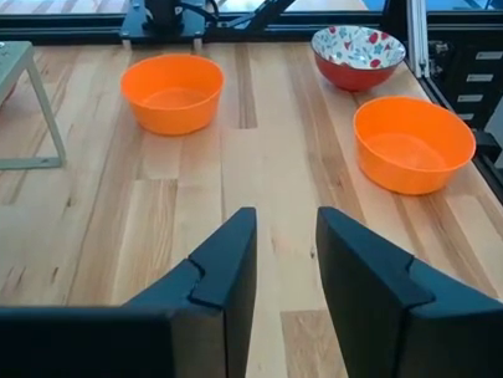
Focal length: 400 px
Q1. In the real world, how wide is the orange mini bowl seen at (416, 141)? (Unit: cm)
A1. 11.4 cm

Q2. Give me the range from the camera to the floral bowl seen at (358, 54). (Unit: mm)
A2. 567 mm

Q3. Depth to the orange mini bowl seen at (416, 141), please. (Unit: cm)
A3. 45.6 cm

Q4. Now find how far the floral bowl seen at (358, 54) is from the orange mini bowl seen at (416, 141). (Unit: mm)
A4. 173 mm

